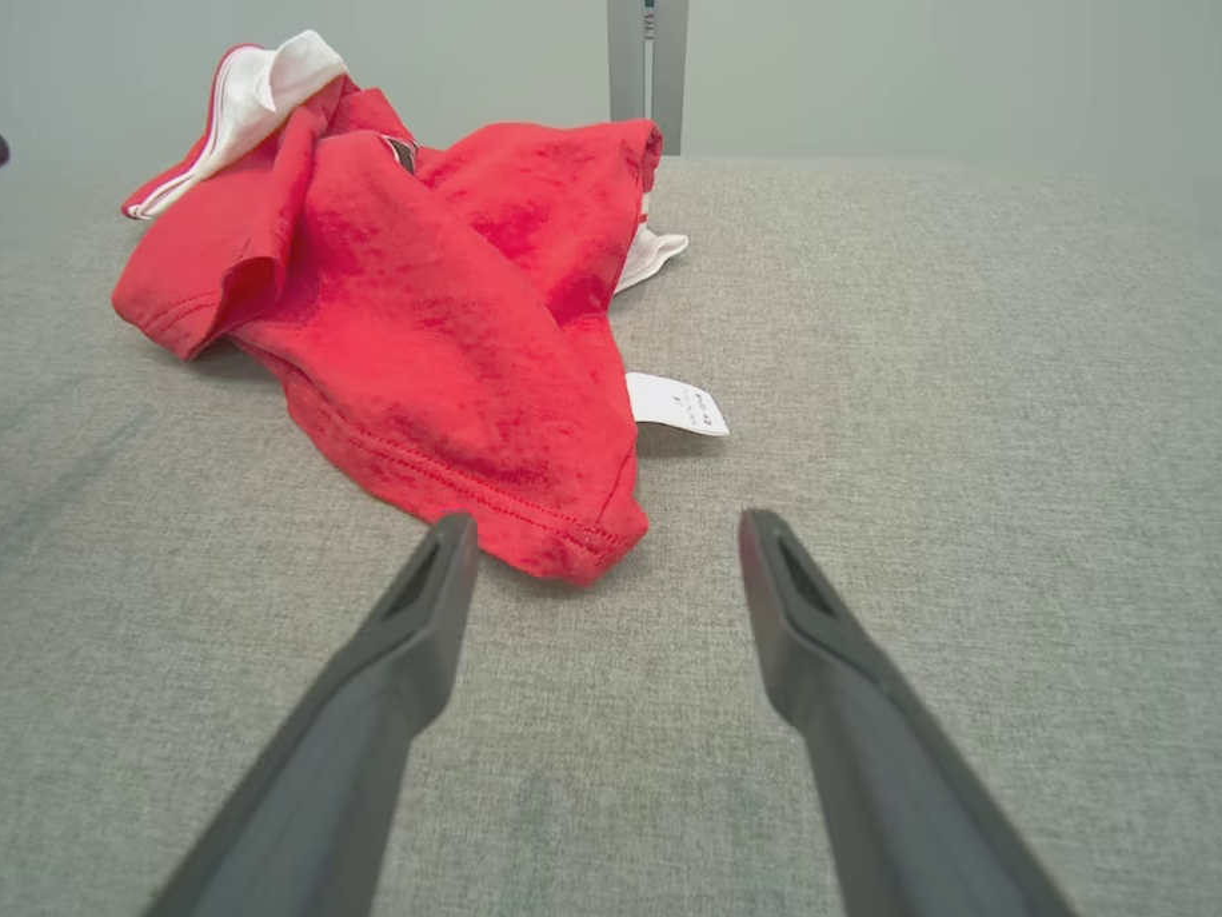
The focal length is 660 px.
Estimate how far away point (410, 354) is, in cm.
21.4
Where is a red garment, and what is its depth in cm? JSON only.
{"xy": [408, 288], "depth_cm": 21.7}
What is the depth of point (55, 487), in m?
0.222
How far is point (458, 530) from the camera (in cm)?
10.0
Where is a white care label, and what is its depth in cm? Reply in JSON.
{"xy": [675, 405], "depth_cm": 21.5}
